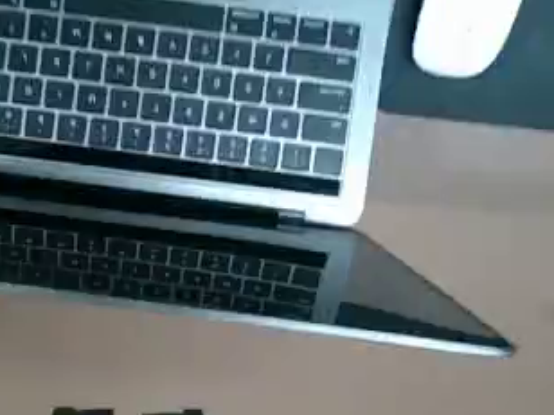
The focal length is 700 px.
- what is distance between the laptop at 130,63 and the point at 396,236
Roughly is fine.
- 24 centimetres
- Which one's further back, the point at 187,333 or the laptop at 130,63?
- The point at 187,333
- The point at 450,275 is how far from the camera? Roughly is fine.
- 54 centimetres
